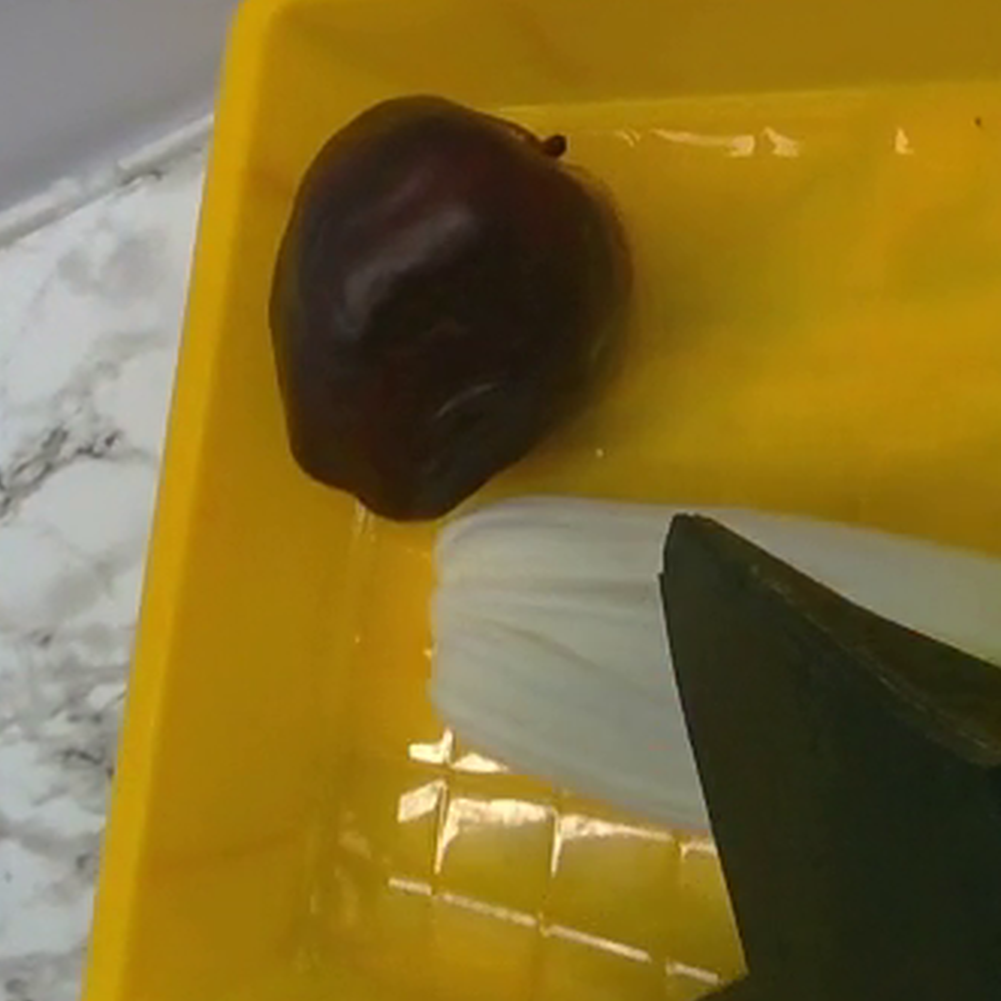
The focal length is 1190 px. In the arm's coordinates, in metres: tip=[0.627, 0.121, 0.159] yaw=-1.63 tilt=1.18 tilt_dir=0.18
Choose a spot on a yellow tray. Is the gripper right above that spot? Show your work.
Yellow tray: at (957, 146)
Spot straight below the gripper: (566, 592)
Gap right in the picture ≈ 0.074 m
Gap up in the picture ≈ 0.088 m
Picture right, in the arm's axes = (cos(yaw), sin(yaw)) = (cos(-1.63), sin(-1.63)) = (-0.059, -0.998)
Picture up, in the arm's axes = (-sin(yaw), cos(yaw)) = (0.998, -0.059)
Move = gap right × picture right + gap up × picture up = 0.074 × (-0.059, -0.998) + 0.088 × (0.998, -0.059) = (0.083, -0.079) m
Target = tip + move = (0.627, 0.121) + (0.083, -0.079) = (0.710, 0.042) m
Distance to move = √(0.083² + (-0.079)²) = 0.115 m
Lined up (within 0.02 m)? 0.115 ≥ 0.02, so no
